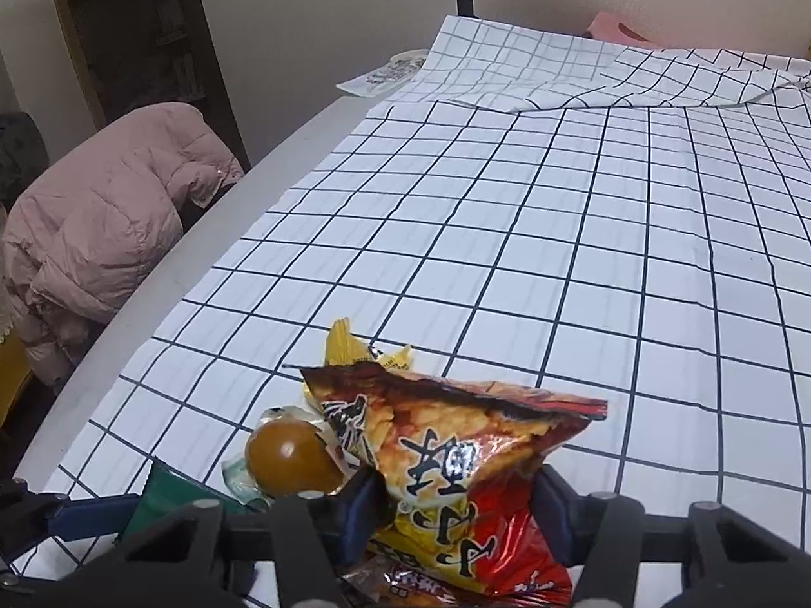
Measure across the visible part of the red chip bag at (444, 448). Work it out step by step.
Actual span ≈ 5.4 cm
Edges: (423, 571), (456, 381)
Span in the image = √((456 - 423)² + (571 - 381)²) = 193 px
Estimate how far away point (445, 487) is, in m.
0.12
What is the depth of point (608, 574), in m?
0.07
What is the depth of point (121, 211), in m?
0.64
